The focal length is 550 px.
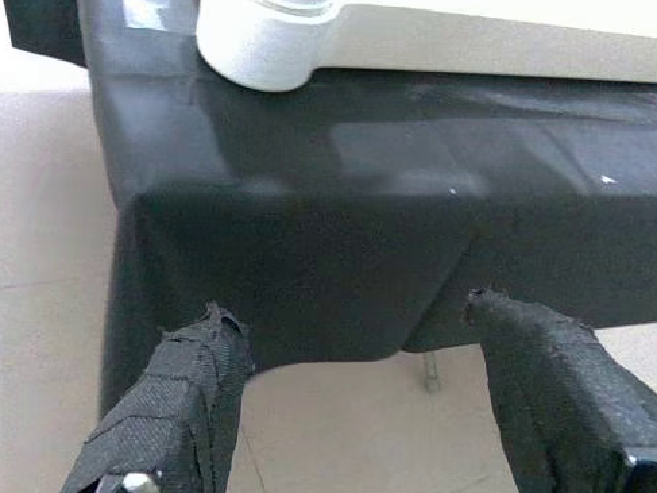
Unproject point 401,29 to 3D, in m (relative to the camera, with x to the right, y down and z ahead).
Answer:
(0.037, -0.110, 0.283)

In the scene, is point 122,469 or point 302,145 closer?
point 122,469

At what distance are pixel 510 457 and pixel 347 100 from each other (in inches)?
8.45

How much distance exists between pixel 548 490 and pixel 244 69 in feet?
0.723

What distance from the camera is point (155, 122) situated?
224 mm

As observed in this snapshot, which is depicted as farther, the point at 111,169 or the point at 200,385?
the point at 111,169

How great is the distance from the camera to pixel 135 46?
0.817 feet

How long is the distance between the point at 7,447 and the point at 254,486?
0.342m

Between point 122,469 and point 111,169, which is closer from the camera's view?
point 122,469

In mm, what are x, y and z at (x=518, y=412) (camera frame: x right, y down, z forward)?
(30, 26, 84)

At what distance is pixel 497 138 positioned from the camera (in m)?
0.293

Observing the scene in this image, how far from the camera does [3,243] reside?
0.858m

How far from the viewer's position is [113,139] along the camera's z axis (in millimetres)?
216

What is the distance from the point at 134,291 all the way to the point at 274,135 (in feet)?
0.293

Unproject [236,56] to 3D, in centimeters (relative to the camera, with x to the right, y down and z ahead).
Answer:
(-4.1, -8.4, 24.6)

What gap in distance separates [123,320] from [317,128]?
121 mm

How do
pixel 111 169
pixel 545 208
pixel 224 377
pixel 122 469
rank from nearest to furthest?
pixel 122 469, pixel 224 377, pixel 111 169, pixel 545 208

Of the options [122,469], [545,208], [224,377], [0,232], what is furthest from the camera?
[0,232]

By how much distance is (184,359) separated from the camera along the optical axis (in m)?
0.080

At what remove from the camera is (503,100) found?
1.052 ft

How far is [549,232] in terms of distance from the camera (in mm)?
298

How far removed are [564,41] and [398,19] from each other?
12.3cm

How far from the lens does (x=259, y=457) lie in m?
0.821
